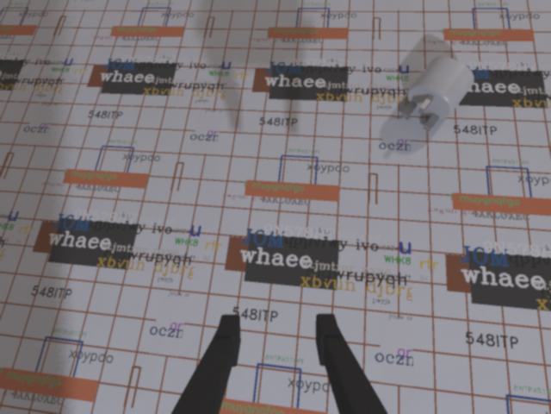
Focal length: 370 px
**Question:** Please report the distance between the lens and point [532, 18].
A. 0.355 metres
B. 0.188 metres
C. 0.053 metres
D. 0.100 metres
**Answer:** A

**Question:** Pick the farther one: the plug at [439, 90] or point [157, 9].
A. point [157, 9]
B. the plug at [439, 90]
**Answer:** A

**Question:** What is the distance between the camera and point [375, 301]?
A. 0.423 metres
B. 0.281 metres
**Answer:** B

**Question:** What's the depth to point [110, 87]?
A. 0.091 metres
B. 0.045 metres
C. 0.185 metres
D. 0.376 metres
**Answer:** D

**Question:** i need the depth for point [196, 306]
A. 0.134 metres
B. 0.062 metres
C. 0.293 metres
D. 0.638 metres
**Answer:** C

**Question:** what depth is point [286, 139] at
A. 0.336 metres
B. 0.614 metres
**Answer:** A

**Question:** Say the depth of point [193, 122].
A. 0.352 metres
B. 0.573 metres
**Answer:** A

